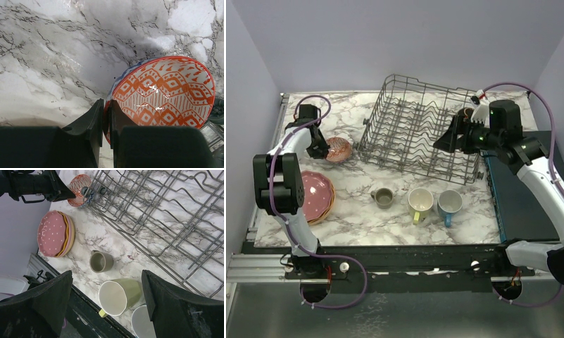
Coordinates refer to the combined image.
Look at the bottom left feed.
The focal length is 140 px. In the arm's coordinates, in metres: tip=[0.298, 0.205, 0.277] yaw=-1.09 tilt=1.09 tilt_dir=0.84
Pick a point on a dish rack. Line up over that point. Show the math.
Dish rack: at (157, 212)
Spot straight below the gripper: (166, 270)
Offset right in the image ≈ -0.013 m
Offset up in the image ≈ 0.163 m
Image right, in the arm's axes = (cos(yaw), sin(yaw)) = (cos(-1.09), sin(-1.09)) = (0.462, -0.887)
Image up, in the arm's axes = (-sin(yaw), cos(yaw)) = (0.887, 0.462)
Move = offset right × image right + offset up × image up = -0.013 × (0.462, -0.887) + 0.163 × (0.887, 0.462) = (0.139, 0.087) m
Target = tip + move = (0.298, 0.205) + (0.139, 0.087) = (0.437, 0.292) m
Length of the move = √(0.139² + 0.087²) = 0.164 m
Lined up to begin with (within 0.02 m)? 0.164 ≥ 0.02, so no
